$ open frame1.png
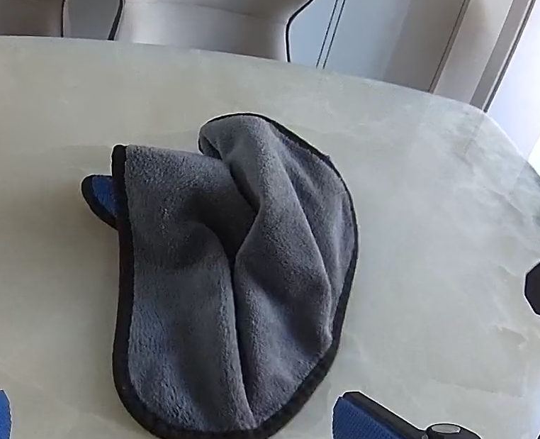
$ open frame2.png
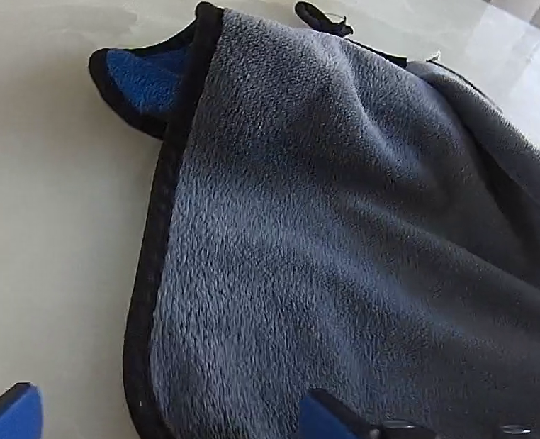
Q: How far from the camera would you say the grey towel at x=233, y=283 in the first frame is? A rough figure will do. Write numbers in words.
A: Three hundred twenty-four millimetres
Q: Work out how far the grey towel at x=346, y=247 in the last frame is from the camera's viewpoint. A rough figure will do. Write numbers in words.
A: Two hundred seventeen millimetres
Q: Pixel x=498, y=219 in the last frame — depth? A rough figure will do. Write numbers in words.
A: Two hundred fifty-six millimetres
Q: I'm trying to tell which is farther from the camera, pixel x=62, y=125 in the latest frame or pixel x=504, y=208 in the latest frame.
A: Pixel x=504, y=208 in the latest frame
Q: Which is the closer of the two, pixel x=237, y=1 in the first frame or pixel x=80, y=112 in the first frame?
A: Pixel x=80, y=112 in the first frame
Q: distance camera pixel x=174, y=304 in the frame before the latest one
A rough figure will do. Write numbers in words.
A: Three hundred six millimetres
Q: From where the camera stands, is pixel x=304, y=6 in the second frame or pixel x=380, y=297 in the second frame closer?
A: Pixel x=380, y=297 in the second frame
